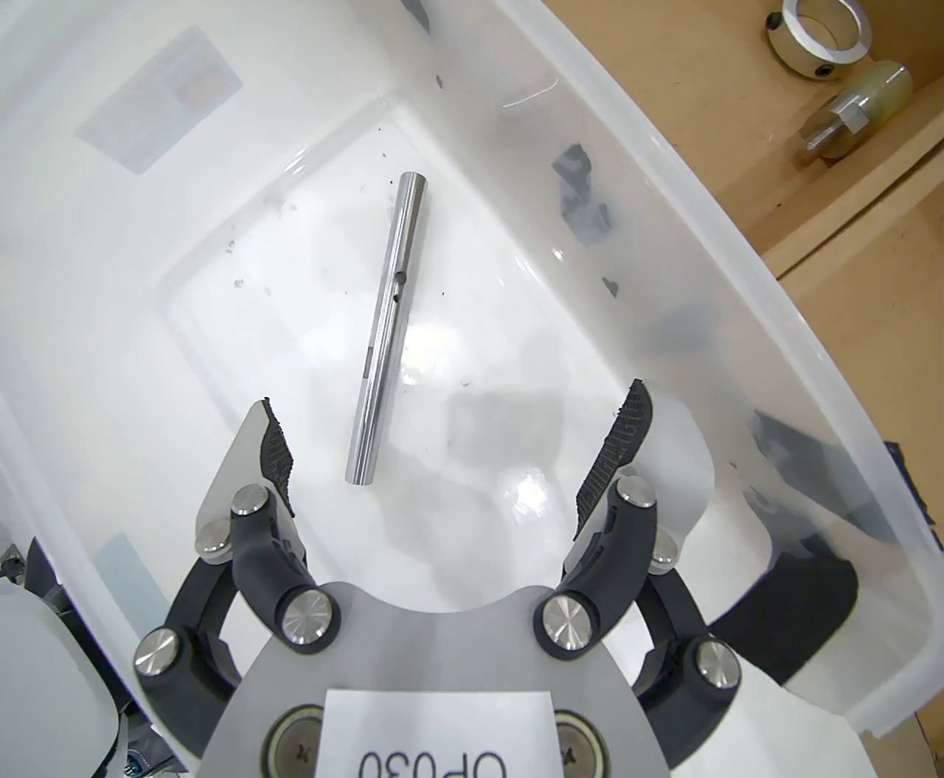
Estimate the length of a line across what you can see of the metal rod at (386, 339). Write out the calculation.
Actual size ≈ 16.0 cm
Opposite edges: (359, 486), (418, 173)
Size in the image = √((418 − 359)² + (486 − 173)²) = 319 px
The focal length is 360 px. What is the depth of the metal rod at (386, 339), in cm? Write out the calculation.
Depth = focal length × actual size ÷ size in the image = 360 × 16.0 ÷ 319 = 18.1 cm
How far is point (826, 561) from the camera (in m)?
0.098
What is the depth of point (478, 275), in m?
0.176
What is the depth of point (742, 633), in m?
0.108
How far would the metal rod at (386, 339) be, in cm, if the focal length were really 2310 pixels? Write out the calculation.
Depth = focal length × actual size ÷ size in the image = 2310 × 16.0 ÷ 319 = 115.9 cm
